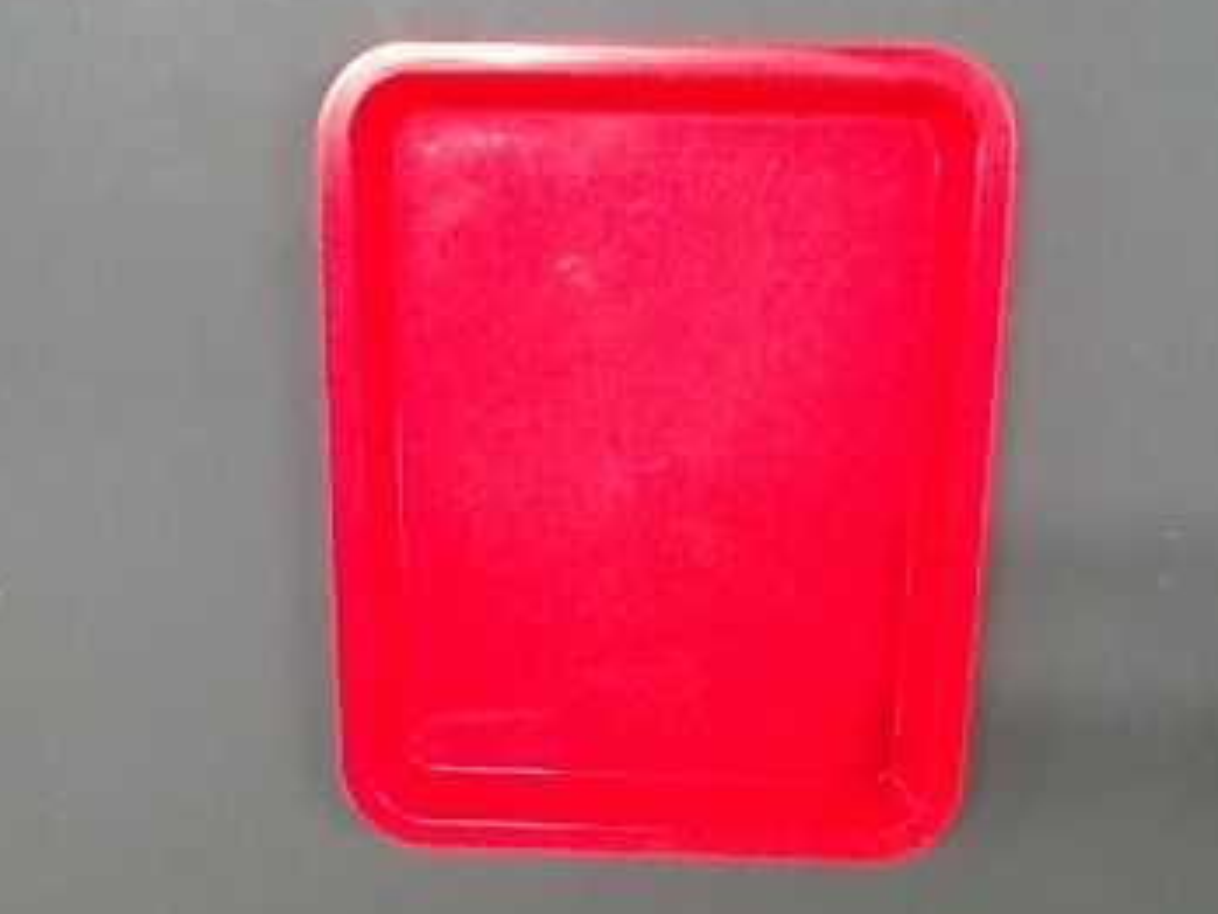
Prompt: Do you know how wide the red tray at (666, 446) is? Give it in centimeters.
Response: Around 26.9 centimeters, I'd say.

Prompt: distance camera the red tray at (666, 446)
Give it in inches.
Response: It's 22.4 inches away.

